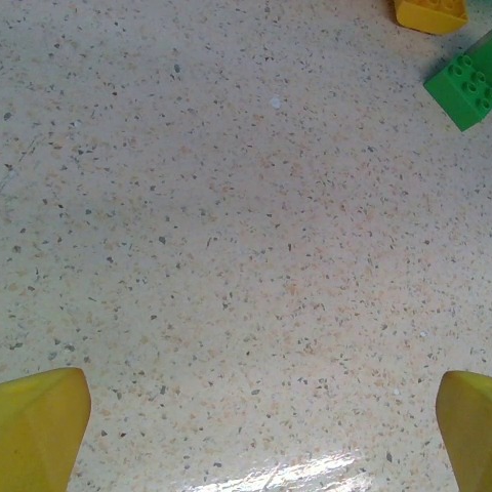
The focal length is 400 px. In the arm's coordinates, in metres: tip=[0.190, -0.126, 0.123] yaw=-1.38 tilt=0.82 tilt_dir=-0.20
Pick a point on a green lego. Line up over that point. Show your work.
Green lego: pixel (459, 87)
Where the gripper would land: (174, 372)
Offset right in the image ≈ 0.193 m
Offset up in the image ≈ 0.201 m
Image right, in the arm's axes = (cos(yaw), sin(yaw)) = (cos(-1.38), sin(-1.38)) = (0.190, -0.982)
Image up, in the arm's axes = (-sin(yaw), cos(yaw)) = (0.982, 0.190)
Move = offset right × image right + offset up × image up = 0.193 × (0.190, -0.982) + 0.201 × (0.982, 0.190) = (0.234, -0.151) m
New position = tip + move = (0.190, -0.126) + (0.234, -0.151) = (0.424, -0.277) m
Length of the move = √(0.234² + (-0.151)²) = 0.278 m
Lined up before the move (within 0.02 m)? 0.278 ≥ 0.02, so no
